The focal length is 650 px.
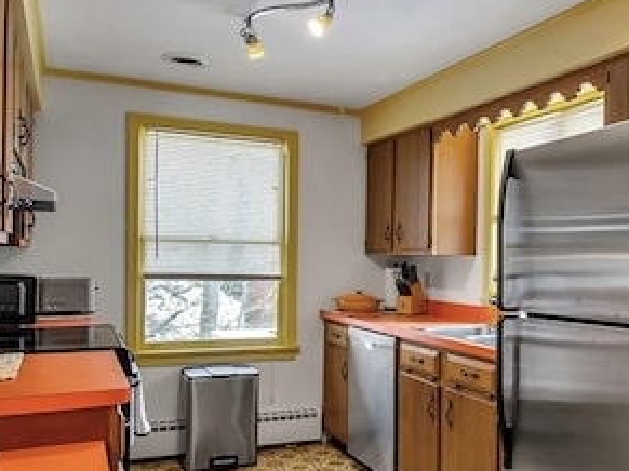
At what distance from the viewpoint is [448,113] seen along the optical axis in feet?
12.1

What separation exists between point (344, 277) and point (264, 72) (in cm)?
159

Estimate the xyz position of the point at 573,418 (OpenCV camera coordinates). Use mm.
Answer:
(825, 580, 1936)

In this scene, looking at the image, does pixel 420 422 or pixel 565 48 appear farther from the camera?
pixel 420 422

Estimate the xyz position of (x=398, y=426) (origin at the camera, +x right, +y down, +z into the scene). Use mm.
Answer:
(484, 1085, 3551)

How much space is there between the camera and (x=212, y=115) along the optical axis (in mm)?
4517

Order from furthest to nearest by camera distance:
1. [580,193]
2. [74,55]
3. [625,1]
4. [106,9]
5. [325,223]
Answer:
[325,223]
[74,55]
[106,9]
[625,1]
[580,193]

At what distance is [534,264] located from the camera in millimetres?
2148

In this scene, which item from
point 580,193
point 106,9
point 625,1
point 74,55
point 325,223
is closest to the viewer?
point 580,193

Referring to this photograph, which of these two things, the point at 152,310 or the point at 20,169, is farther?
the point at 152,310

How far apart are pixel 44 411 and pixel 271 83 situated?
291 centimetres

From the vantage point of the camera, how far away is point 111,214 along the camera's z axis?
4286 millimetres

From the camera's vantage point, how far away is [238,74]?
13.4 feet

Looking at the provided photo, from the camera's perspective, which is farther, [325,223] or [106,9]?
[325,223]

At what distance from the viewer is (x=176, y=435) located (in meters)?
4.30

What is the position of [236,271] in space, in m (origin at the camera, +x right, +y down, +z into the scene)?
(-0.51, 0.26, 4.55)

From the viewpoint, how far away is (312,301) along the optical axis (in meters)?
4.70

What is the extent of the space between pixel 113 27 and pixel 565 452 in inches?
111

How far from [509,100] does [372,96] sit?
4.51 ft

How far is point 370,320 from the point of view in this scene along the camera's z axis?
160 inches

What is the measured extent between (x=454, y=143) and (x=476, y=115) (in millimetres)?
526

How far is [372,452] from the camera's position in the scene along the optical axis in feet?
12.6

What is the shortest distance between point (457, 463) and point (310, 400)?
1.80m
